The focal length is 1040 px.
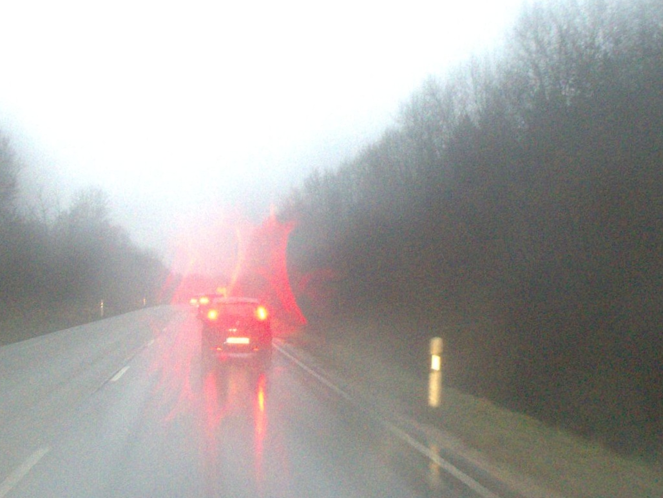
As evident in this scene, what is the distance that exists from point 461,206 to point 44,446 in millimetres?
22113

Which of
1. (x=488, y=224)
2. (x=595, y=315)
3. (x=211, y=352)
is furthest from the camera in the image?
(x=488, y=224)

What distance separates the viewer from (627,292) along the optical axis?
64.7 feet

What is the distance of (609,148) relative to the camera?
77.9 ft

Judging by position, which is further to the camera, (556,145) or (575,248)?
(556,145)

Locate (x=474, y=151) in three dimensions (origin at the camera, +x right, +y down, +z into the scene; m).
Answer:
(4.16, -2.70, 31.31)

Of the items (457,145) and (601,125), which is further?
(457,145)

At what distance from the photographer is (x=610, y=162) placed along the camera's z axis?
23534mm

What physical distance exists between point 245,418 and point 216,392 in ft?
2.94

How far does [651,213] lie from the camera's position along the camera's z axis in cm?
1913

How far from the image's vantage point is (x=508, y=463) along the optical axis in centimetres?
993

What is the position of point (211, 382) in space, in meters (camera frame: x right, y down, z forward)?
(-2.68, 2.86, 23.14)

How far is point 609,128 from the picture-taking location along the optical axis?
77.6ft

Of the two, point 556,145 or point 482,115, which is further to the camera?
point 482,115

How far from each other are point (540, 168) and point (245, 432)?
28.5 feet

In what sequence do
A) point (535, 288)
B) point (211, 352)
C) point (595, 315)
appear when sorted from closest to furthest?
1. point (595, 315)
2. point (211, 352)
3. point (535, 288)

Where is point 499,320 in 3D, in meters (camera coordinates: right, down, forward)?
(3.96, 1.64, 25.28)

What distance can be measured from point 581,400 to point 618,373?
6.21 feet

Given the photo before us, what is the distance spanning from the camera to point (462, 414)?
13508mm

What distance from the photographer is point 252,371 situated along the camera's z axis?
23304 mm

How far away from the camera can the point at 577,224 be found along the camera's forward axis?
20.9 meters

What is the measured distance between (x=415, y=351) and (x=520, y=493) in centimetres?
590

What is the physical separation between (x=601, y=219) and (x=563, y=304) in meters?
3.58
